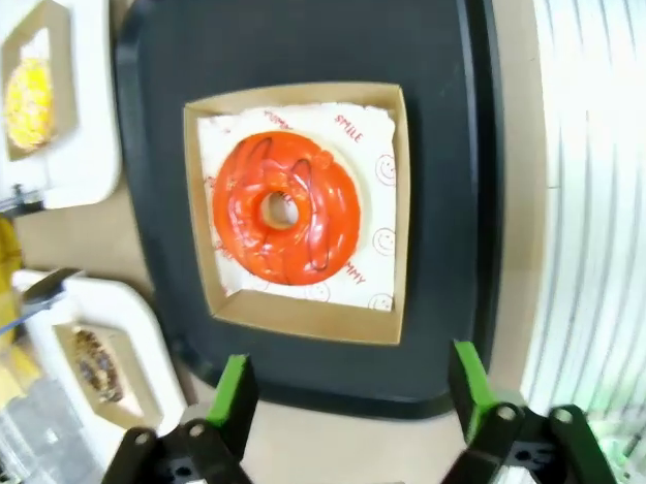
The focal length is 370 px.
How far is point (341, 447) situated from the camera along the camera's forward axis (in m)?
0.304

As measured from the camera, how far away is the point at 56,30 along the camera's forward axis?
0.810 feet

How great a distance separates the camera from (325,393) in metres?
0.287

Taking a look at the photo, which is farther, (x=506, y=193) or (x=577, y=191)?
(x=577, y=191)

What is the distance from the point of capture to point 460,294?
0.229 meters

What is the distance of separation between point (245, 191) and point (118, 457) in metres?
0.167

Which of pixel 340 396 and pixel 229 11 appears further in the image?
pixel 340 396

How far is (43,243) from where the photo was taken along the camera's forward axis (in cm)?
37.5

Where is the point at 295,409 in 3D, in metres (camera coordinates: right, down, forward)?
(-0.023, 0.138, 0.287)

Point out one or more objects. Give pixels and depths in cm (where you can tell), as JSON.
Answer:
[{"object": "black tray", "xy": [436, 56], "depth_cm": 19.0}, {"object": "red donut", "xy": [286, 207]}]

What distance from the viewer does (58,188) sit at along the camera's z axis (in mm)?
299

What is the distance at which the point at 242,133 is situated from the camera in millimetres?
222

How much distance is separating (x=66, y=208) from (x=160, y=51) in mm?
210

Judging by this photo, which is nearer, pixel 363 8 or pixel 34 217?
pixel 363 8

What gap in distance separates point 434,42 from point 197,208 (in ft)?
0.590

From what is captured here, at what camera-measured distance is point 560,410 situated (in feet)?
0.275

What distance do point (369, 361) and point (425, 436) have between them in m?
0.086

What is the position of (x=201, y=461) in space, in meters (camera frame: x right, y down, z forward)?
(-0.031, 0.055, 0.080)
